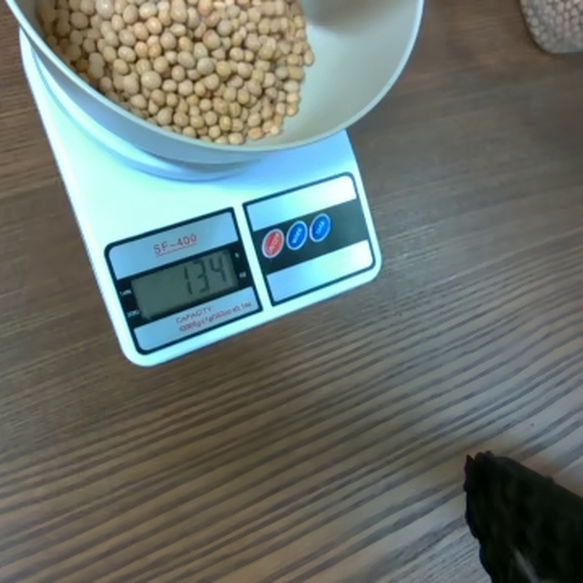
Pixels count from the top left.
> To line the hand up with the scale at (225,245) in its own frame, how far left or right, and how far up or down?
Shift 5 mm left and 22 mm down.
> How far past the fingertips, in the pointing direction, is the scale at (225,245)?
176 mm from the fingertips.
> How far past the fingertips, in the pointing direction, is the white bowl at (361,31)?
190 mm from the fingertips.
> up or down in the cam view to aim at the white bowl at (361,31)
The answer is up.
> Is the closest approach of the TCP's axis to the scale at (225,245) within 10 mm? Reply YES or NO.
NO
